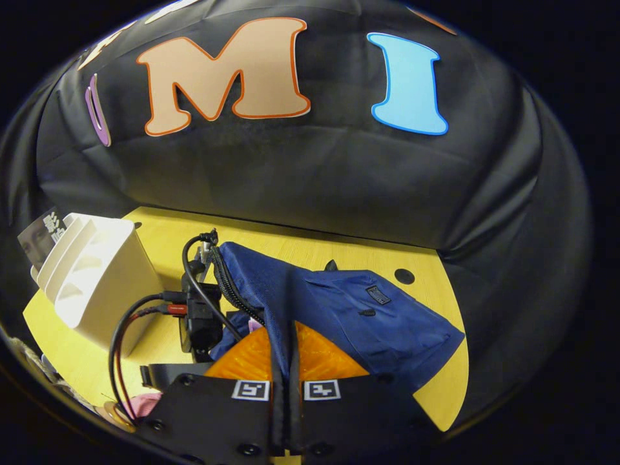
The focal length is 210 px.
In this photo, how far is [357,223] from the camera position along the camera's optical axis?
51.4 centimetres

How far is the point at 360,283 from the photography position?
41.6 cm

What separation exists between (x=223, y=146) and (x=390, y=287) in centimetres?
51.2

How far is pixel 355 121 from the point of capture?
342 millimetres

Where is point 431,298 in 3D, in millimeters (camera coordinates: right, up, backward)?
(291, -171, -408)

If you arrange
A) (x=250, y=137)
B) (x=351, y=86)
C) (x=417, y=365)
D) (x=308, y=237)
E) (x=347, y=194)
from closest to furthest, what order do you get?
(x=417, y=365)
(x=351, y=86)
(x=250, y=137)
(x=347, y=194)
(x=308, y=237)

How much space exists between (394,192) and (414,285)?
0.827 feet

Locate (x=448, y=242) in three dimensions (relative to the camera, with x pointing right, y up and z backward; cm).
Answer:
(39.7, -2.8, -49.6)

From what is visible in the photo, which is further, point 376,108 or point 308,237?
point 308,237

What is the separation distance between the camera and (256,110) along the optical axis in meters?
0.345

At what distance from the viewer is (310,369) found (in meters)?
0.079

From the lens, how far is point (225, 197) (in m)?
0.521

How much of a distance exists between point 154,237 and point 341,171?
22.88 inches

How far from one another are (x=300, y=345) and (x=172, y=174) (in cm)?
59.6

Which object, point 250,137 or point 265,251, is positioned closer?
point 250,137

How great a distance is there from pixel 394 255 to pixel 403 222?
114 mm

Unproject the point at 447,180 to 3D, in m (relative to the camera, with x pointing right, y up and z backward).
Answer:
(0.310, 0.131, -0.375)

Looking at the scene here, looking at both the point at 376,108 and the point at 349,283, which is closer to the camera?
the point at 376,108

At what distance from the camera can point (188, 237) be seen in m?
0.538

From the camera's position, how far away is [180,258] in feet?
1.505

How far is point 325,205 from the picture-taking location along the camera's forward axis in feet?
1.620

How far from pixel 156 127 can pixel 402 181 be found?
0.605 metres

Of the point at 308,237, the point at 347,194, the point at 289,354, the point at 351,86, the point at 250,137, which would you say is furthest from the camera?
the point at 308,237
